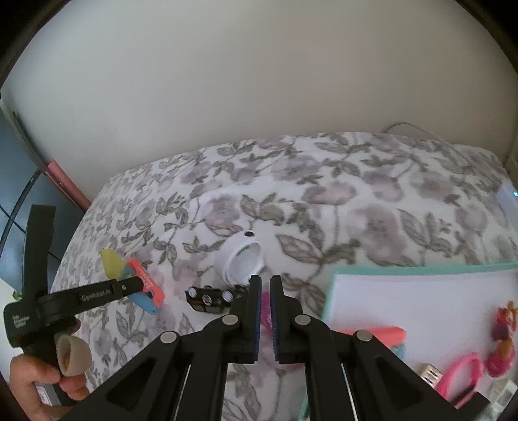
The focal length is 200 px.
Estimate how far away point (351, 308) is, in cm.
16.2
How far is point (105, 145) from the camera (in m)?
0.536
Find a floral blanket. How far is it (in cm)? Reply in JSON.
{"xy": [324, 199], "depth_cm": 24.2}
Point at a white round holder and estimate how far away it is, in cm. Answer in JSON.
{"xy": [240, 259], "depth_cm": 20.5}
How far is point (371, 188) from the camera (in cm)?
22.8
